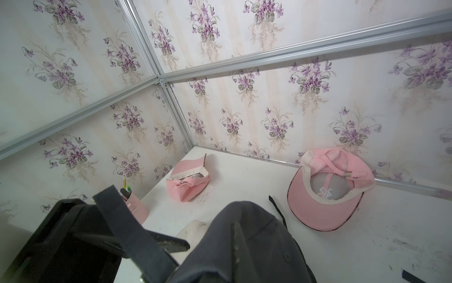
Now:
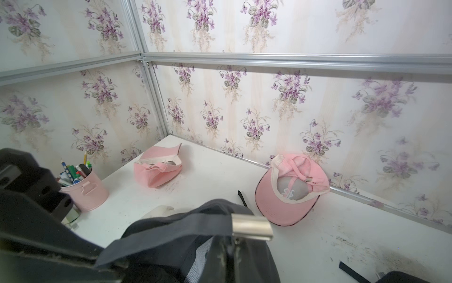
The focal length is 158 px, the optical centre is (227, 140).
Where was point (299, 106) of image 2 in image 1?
[324, 95]
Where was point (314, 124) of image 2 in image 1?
[345, 111]
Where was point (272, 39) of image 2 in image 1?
[282, 32]
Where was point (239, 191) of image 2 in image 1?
[269, 196]
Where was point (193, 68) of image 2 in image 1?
[206, 80]
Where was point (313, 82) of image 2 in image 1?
[336, 66]
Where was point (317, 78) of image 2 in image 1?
[341, 61]
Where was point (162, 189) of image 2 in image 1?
[194, 201]
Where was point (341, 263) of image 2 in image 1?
[404, 272]
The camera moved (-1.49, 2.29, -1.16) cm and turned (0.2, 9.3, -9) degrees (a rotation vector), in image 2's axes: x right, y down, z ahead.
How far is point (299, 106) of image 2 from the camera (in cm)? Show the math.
In image 1: (324, 95)
Lens distortion: small
Without the rotation = (324, 95) rotated by (-0.2, -9.3, 9) degrees = (297, 112)
Shift in y = 112 - 106 = 6 px, too small to triangulate
Depth by eye: about 53.0 cm
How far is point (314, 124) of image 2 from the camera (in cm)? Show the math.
In image 1: (345, 111)
Lens distortion: small
Without the rotation = (345, 111) rotated by (-0.2, -9.3, 9) degrees = (312, 129)
Shift in y = 129 - 124 = 5 px, too small to triangulate
Depth by eye: about 53.2 cm
